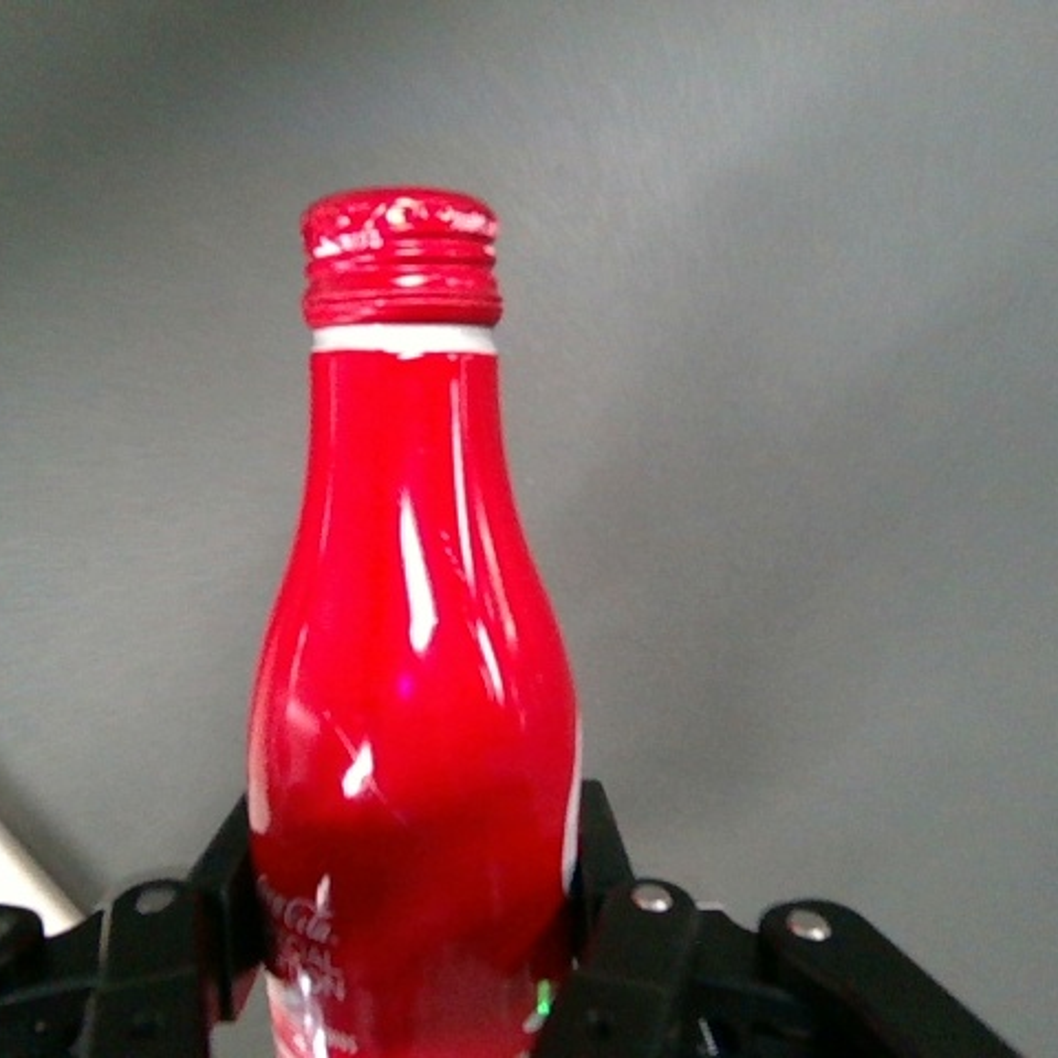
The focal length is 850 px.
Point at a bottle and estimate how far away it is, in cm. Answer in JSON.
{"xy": [411, 726], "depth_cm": 9.7}
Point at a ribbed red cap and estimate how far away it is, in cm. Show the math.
Position in the image: (397, 254)
Edge pixels: (309, 258), (494, 255)
Apparent span = sqrt((494 - 309)^2 + (258 - 255)^2) = 185 px
Actual span ≈ 2.2 cm
Distance from the camera = focal length * actual span / apparent span = 850 * 2.2 / 185 = 10.1 cm
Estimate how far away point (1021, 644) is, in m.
0.284
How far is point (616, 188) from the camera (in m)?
0.263
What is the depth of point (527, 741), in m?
0.102
